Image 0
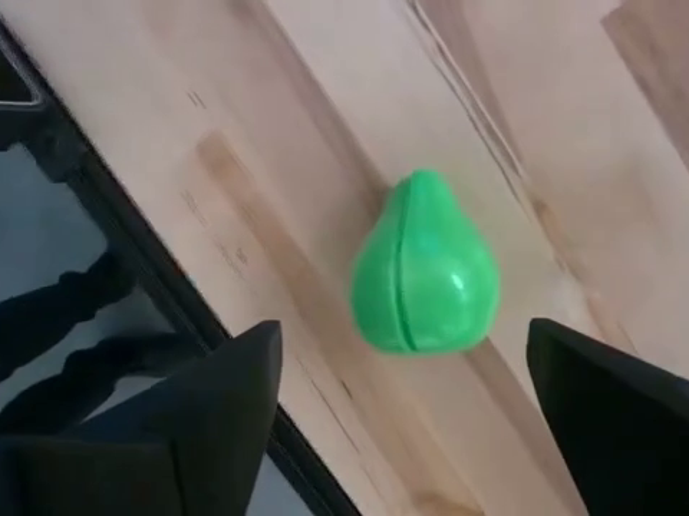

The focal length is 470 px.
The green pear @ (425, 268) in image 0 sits 13.0 centimeters from the camera.
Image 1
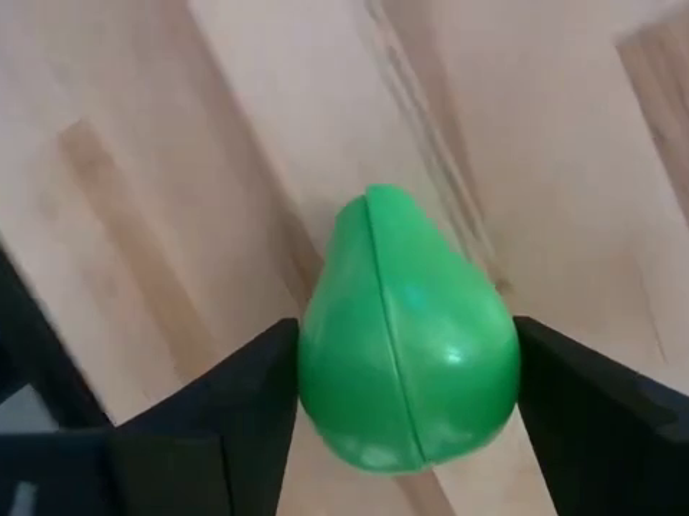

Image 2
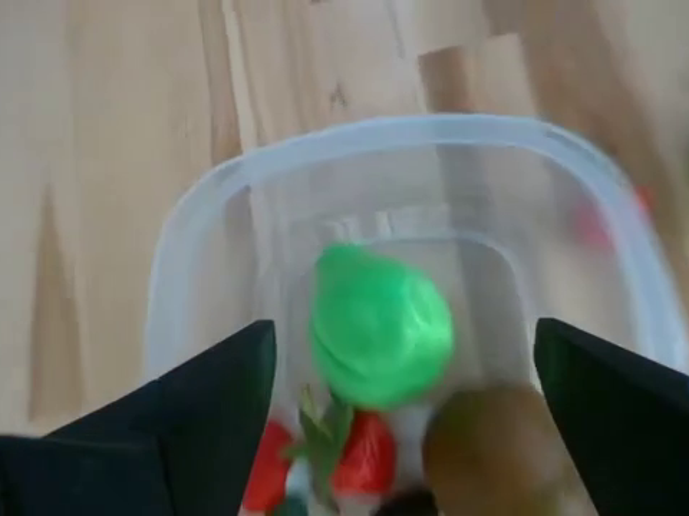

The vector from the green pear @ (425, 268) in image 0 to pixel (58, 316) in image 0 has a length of 18.0 centimeters.
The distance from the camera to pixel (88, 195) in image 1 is 14.3 centimeters.
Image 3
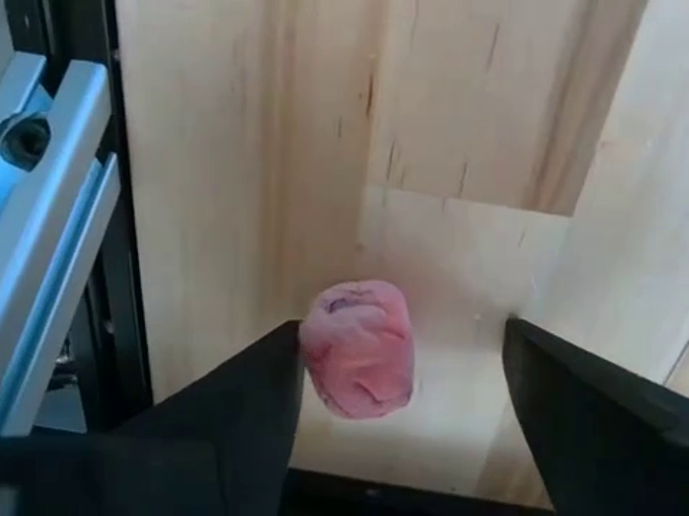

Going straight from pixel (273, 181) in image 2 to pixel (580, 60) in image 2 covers 14.1 centimeters.
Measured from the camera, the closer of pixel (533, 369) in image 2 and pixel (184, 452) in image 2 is pixel (184, 452) in image 2.
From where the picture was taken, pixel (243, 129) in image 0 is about 18.3 centimeters away.
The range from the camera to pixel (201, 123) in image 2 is 22.4 centimeters.
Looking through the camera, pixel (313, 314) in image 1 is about 9.6 centimeters away.
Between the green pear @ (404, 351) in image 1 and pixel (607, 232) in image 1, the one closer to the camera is the green pear @ (404, 351) in image 1.
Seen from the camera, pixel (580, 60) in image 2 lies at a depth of 19.0 centimeters.
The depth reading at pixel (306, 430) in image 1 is 14.4 centimeters.
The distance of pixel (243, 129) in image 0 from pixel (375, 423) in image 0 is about 13.3 centimeters.
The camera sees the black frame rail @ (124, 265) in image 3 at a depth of 11.2 centimeters.
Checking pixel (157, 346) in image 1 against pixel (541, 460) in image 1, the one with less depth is pixel (541, 460) in image 1.
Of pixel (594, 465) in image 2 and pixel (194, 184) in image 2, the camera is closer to pixel (594, 465) in image 2.
